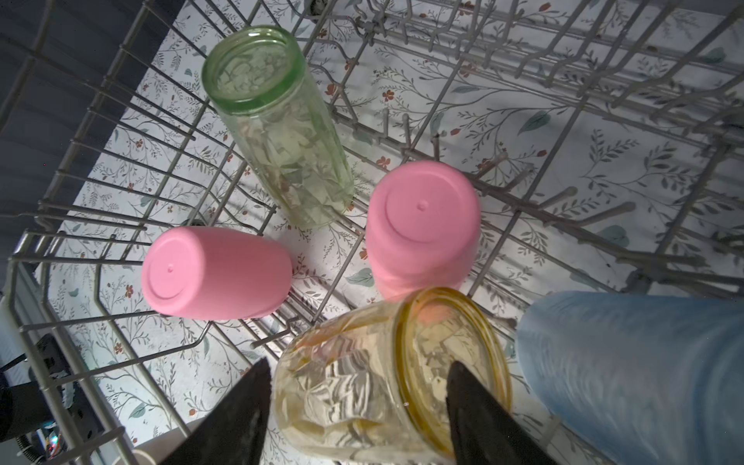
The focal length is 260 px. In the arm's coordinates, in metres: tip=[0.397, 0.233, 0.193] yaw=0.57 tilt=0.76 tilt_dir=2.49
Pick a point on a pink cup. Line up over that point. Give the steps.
Pink cup: at (215, 273)
Spot straight below the gripper: (411, 322)
Error right in the picture: about -0.120 m
Error up in the picture: about 0.041 m
Picture right, in the arm's axes = (cos(yaw), sin(yaw)) = (cos(0.57), sin(0.57)) = (0.842, 0.540)
Picture up, in the arm's axes = (-sin(yaw), cos(yaw)) = (-0.540, 0.842)
Move = error right * picture right + error up * picture up = -0.120 * (0.842, 0.540) + 0.041 * (-0.540, 0.842) = (-0.123, -0.030) m
Target = tip + move = (0.397, 0.233) + (-0.123, -0.030) = (0.274, 0.203) m
Distance to move = sqrt((-0.123)^2 + (-0.030)^2) = 0.127 m
Lined up before the move (within 0.02 m)? 0.127 >= 0.02, so no
